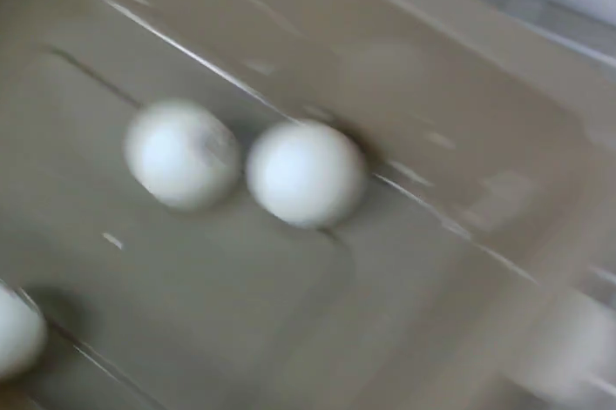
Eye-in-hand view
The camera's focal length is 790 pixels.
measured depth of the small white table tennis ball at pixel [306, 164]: 0.298 metres
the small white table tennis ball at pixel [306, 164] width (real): 0.047 metres
